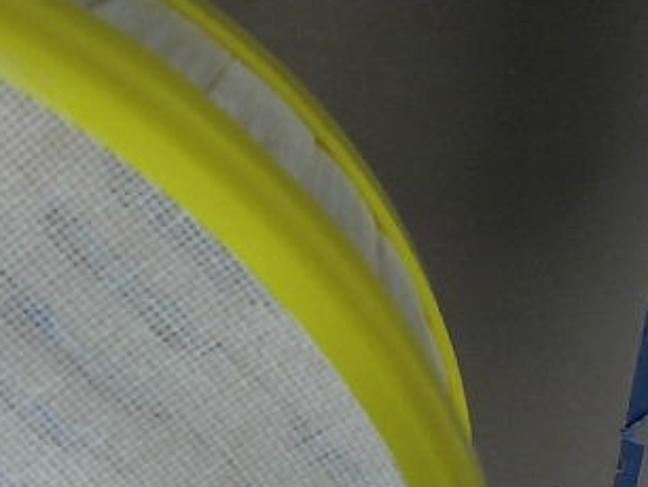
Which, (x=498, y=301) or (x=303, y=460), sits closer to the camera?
(x=303, y=460)

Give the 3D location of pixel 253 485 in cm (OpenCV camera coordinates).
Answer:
(-1.1, 3.9, 15.7)

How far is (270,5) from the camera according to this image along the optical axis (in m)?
0.335

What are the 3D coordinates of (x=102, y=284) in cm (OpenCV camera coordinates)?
(-3.2, 0.6, 14.7)

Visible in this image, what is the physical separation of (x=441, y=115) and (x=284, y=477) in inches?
8.38

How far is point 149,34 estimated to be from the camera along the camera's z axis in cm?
12.0

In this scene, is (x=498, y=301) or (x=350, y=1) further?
(x=498, y=301)

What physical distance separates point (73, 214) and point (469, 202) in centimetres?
23.1

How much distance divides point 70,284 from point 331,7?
0.209 metres

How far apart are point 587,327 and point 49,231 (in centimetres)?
26.9

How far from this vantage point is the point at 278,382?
0.148 meters

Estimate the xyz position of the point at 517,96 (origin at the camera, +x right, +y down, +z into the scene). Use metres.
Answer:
(0.068, -0.051, 0.342)

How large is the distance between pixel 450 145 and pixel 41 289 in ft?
0.728

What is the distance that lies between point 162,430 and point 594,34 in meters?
0.235

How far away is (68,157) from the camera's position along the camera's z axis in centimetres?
14.0

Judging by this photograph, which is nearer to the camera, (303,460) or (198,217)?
(198,217)

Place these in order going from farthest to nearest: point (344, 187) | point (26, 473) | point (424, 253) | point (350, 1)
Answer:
point (424, 253) → point (350, 1) → point (26, 473) → point (344, 187)

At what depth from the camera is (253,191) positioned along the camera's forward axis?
0.110m

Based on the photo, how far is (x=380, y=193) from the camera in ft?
0.539

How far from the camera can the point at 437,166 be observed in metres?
0.352

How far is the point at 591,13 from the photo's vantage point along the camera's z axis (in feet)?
1.086

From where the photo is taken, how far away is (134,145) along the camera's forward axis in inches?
4.19

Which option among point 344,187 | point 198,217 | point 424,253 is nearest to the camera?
point 198,217
